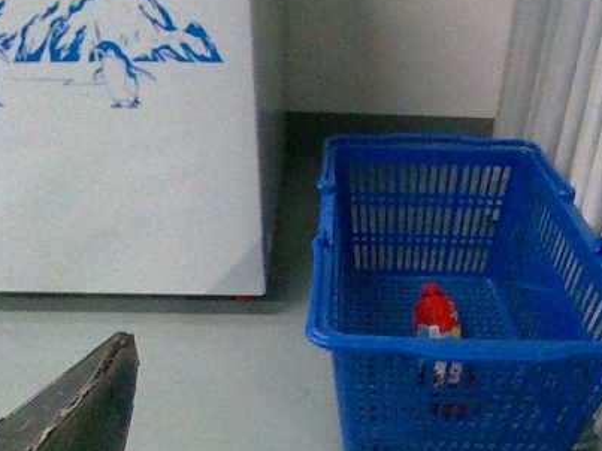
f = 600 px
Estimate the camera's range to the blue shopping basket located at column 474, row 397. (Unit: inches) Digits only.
24.8

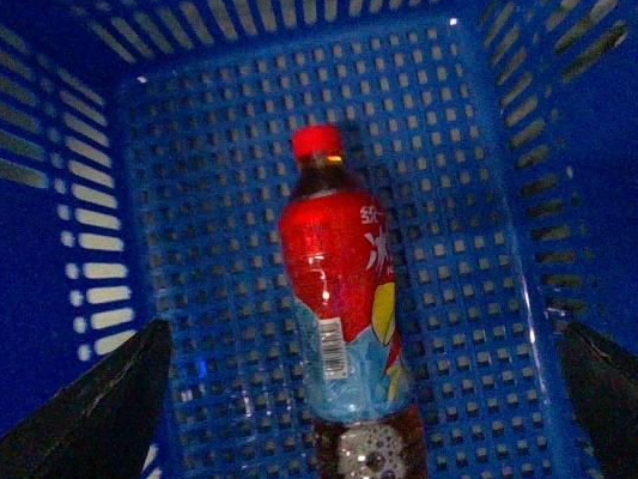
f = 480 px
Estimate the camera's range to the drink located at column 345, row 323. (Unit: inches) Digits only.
10.4

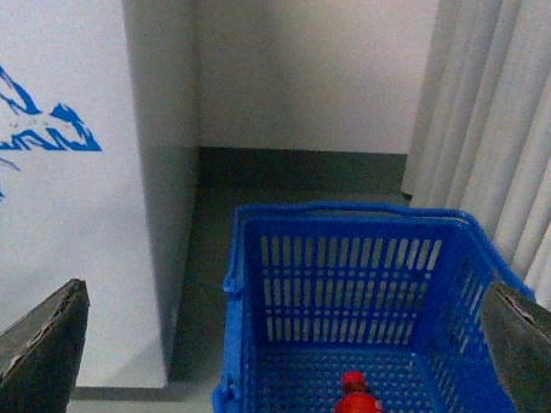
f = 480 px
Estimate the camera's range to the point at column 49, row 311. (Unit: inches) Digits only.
3.3

